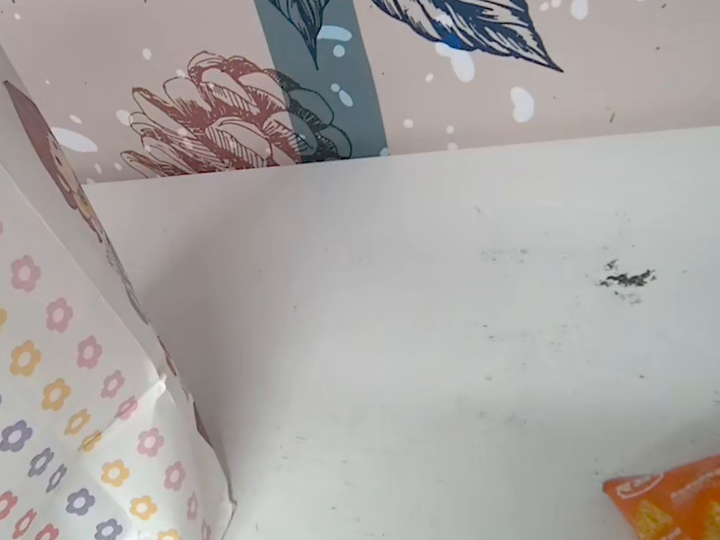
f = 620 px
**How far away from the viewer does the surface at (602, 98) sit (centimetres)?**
Roughly 51.5 cm.

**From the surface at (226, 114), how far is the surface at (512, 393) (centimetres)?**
37.7 cm or so.

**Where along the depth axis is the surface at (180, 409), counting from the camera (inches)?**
Its depth is about 11.9 in.

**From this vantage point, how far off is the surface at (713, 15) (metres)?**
Around 0.465 m.

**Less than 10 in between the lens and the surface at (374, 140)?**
No

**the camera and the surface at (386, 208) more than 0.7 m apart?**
No

